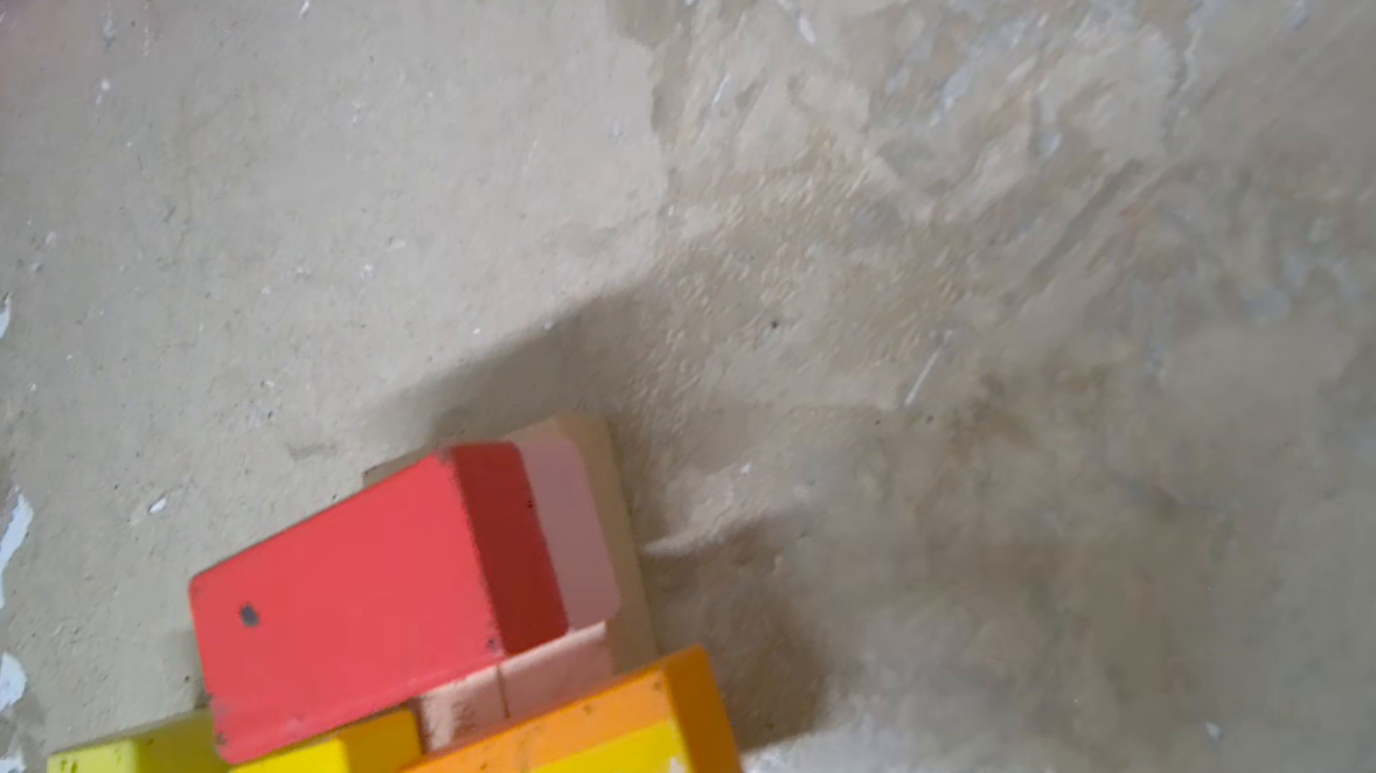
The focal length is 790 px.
Before I do anything, I need to know how wide the red block at [400, 592] is. Answer in a sentence. -> The span of the red block at [400, 592] from edge to edge is 2.9 cm.
